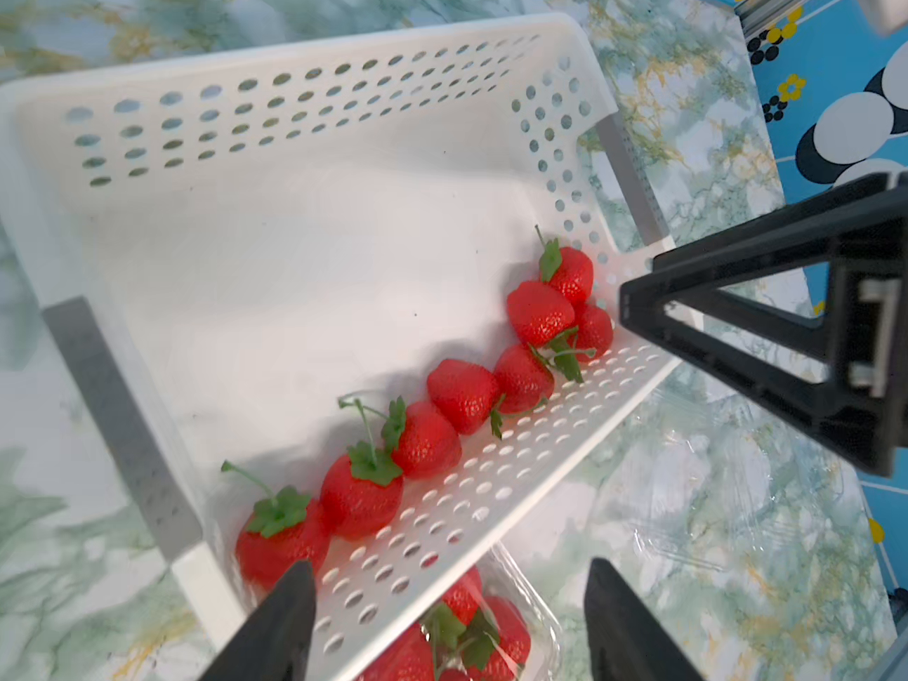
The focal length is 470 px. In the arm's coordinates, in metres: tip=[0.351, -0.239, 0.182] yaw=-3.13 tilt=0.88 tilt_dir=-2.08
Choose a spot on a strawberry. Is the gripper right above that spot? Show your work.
Strawberry: pixel (286, 534)
Where the gripper would land: (276, 515)
Offset right in the image ≈ 0.005 m
Offset up in the image ≈ -0.008 m
Image right, in the arm's axes = (cos(yaw), sin(yaw)) = (cos(-3.13), sin(-3.13)) = (-1.000, -0.012)
Image up, in the arm's axes = (-sin(yaw), cos(yaw)) = (0.012, -1.000)
Move = offset right · image right + offset up · image up = 0.005 · (-1.000, -0.012) + (-0.008) · (0.012, -1.000) = (-0.005, 0.008) m
Goal = tip + move = (0.351, -0.239) + (-0.005, 0.008) = (0.346, -0.231) m
Distance to move = √((-0.005)² + 0.008²) = 0.009 m
Lined up (within 0.02 m)? 0.009 < 0.02, so yes
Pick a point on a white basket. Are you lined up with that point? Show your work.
White basket: pixel (300, 245)
Where the gripper would land: (276, 515)
Offset right in the image ≈ 0.007 m
Offset up in the image ≈ 0.131 m
Image right, in the arm's axes = (cos(yaw), sin(yaw)) = (cos(-3.13), sin(-3.13)) = (-1.000, -0.012)
Image up, in the arm's axes = (-sin(yaw), cos(yaw)) = (0.012, -1.000)
Move = offset right · image right + offset up · image up = 0.007 · (-1.000, -0.012) + 0.131 · (0.012, -1.000) = (-0.005, -0.131) m
Goal = tip + move = (0.351, -0.239) + (-0.005, -0.131) = (0.346, -0.370) m
Distance to move = √((-0.005)² + (-0.131)²) = 0.131 m
Lined up (within 0.02 m)? 0.131 ≥ 0.02, so no
